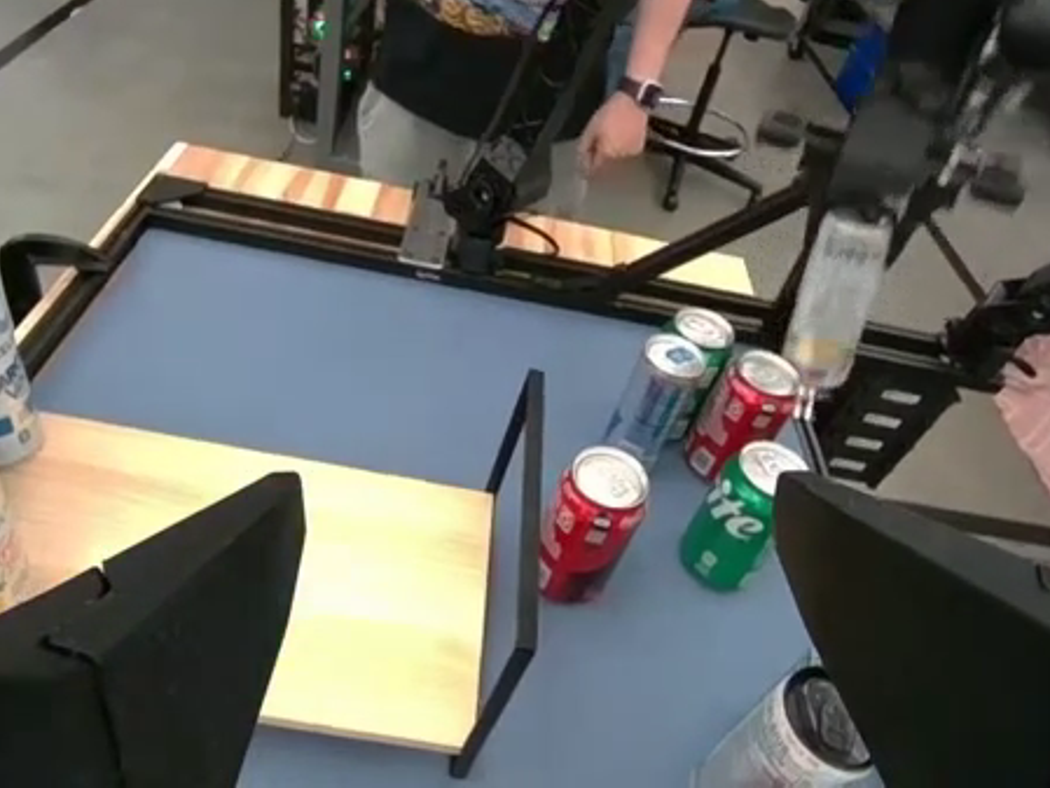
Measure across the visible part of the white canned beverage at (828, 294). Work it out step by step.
Real size ~ 5.8 cm
Endpoints: (800, 285), (871, 309)
Size in the image = sqrt((871 - 800)**2 + (309 - 285)**2) = 75 px
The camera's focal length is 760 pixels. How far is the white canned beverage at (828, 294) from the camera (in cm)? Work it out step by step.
Distance from the camera = focal length * real size / size in the image = 760 * 5.8 / 75 = 58.8 cm
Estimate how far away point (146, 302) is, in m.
0.775
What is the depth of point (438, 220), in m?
0.937
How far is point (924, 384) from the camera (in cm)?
91.3
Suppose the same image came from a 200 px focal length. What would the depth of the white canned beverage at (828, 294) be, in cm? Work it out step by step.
Distance from the camera = focal length * real size / size in the image = 200 * 5.8 / 75 = 15.5 cm
